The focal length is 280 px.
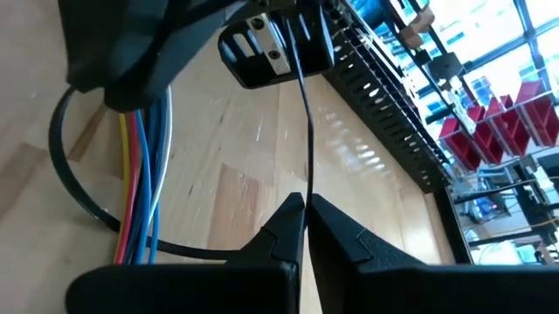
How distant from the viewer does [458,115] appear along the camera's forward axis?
251.8 cm

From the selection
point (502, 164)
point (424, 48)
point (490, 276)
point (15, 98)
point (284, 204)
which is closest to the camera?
point (490, 276)

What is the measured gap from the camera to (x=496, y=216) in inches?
120.66

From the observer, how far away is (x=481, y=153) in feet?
11.27

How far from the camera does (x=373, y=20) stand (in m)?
2.22

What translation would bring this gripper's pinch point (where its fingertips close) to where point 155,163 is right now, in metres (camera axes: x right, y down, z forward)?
(-0.068, -0.016, 0.022)

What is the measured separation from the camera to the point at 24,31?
0.409 ft

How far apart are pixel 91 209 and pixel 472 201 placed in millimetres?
4049

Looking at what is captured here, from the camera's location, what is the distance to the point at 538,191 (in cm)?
245.7

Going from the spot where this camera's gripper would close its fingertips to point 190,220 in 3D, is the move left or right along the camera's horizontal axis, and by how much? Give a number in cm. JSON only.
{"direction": "left", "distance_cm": 5.6}

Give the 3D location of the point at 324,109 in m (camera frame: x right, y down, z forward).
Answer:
(0.048, -0.053, 0.309)

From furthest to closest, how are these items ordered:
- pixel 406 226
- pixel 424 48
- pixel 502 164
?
1. pixel 502 164
2. pixel 424 48
3. pixel 406 226

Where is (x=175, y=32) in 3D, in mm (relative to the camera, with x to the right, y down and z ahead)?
(-23, -27, 61)

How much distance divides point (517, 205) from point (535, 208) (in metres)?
0.39

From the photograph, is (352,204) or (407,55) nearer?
(352,204)

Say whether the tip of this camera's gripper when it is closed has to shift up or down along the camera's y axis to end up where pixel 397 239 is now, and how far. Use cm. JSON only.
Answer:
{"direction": "down", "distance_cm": 7.1}

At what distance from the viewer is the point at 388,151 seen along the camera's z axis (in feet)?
1.32

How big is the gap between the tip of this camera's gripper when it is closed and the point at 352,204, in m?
0.17

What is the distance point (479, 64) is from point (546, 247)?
6.676 feet

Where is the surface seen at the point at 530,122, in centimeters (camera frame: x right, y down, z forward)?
(288.9, -40.8, 325.0)

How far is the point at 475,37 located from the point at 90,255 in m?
4.04

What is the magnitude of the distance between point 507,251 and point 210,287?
385.1cm

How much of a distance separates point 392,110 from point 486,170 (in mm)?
3852

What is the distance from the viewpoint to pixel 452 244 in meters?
0.43

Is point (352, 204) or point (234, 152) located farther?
point (352, 204)

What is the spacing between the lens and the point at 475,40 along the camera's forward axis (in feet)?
10.38

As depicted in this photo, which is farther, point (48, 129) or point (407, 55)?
point (407, 55)
